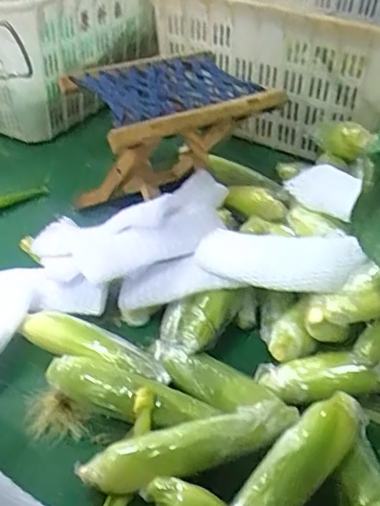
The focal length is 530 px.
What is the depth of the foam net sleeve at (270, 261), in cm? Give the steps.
Endpoints: (194, 254), (366, 260)
True size ~ 21.9 cm
Apparent size = sqrt((366 - 194)**2 + (260 - 254)**2) = 172 px
Depth = focal length * true size / apparent size = 530 * 21.9 / 172 = 67.5 cm
